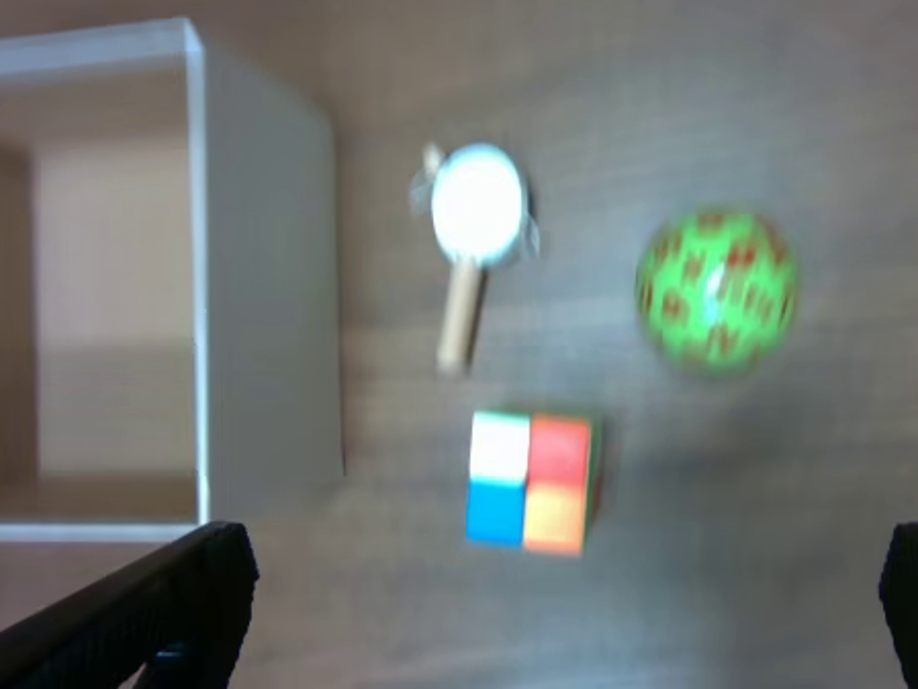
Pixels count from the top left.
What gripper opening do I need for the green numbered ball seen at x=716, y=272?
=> 6.1 cm
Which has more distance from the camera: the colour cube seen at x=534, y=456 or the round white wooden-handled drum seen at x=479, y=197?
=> The round white wooden-handled drum
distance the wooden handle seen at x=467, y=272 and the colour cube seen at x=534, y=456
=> 9.6 cm
